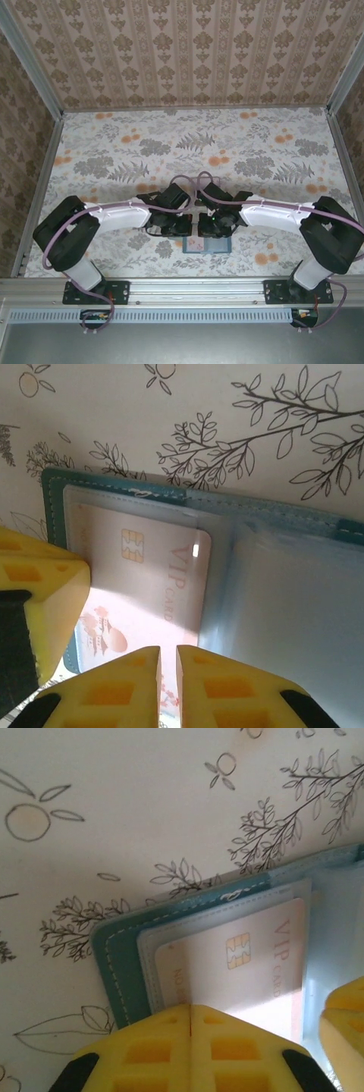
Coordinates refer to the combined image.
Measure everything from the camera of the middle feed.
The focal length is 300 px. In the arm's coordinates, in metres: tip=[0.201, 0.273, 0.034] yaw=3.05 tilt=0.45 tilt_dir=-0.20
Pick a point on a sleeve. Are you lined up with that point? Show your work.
Sleeve: at (148, 569)
Going straight down, the gripper lands at: (186, 630)
Error right in the picture: about -0.015 m
Error up in the picture: about 0.022 m
Picture right, in the arm's axes = (cos(yaw), sin(yaw)) = (cos(3.05), sin(3.05)) = (-0.996, 0.091)
Picture up, in the arm's axes = (-sin(yaw), cos(yaw)) = (-0.091, -0.996)
Move = error right * picture right + error up * picture up = -0.015 * (-0.996, 0.091) + 0.022 * (-0.091, -0.996) = (0.013, -0.023) m
New position = tip + move = (0.201, 0.273) + (0.013, -0.023) = (0.214, 0.250) m
Length of the move = sqrt(0.013^2 + (-0.023)^2) = 0.026 m
Lined up (within 0.02 m)? 0.026 >= 0.02, so no
